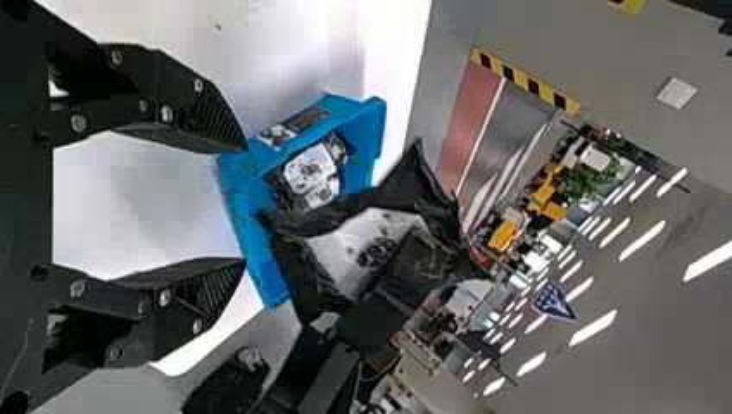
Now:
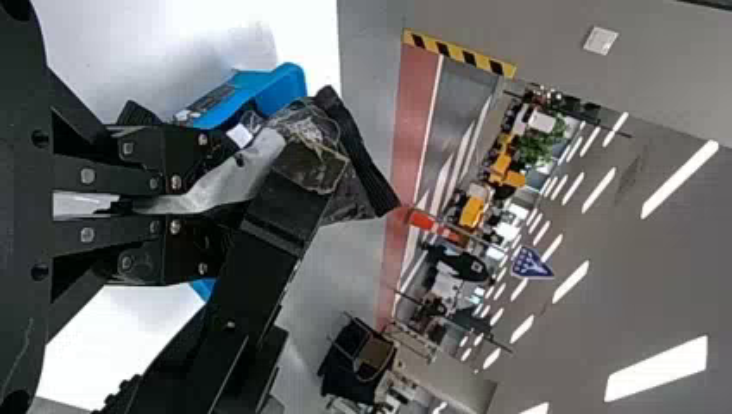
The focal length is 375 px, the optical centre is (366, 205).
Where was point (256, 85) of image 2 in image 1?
[345, 115]
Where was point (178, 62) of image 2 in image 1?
[283, 84]
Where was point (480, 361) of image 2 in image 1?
[482, 386]
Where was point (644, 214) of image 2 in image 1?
[687, 277]
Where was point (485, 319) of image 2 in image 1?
[495, 346]
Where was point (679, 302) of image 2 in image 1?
[708, 377]
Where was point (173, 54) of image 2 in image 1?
[281, 77]
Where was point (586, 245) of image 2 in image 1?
[616, 294]
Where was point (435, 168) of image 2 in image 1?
[475, 186]
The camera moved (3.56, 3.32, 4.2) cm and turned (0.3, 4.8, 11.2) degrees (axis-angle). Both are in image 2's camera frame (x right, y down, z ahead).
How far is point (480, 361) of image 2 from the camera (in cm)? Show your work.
Same point in image 1: (482, 386)
Lens distortion: small
Without the rotation = (482, 386) rotated by (-0.3, -4.8, -11.2) degrees = (481, 361)
Parallax in x = 481 - 480 = 1 px, too small to triangulate
Estimated depth ≈ 733.8 cm
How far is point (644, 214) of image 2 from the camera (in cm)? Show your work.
Same point in image 1: (687, 277)
Lens distortion: small
Without the rotation = (687, 277) rotated by (-0.3, -4.8, -11.2) degrees = (644, 218)
Parallax in y = 218 - 214 = 4 px, too small to triangulate
Estimated depth ≈ 485.4 cm
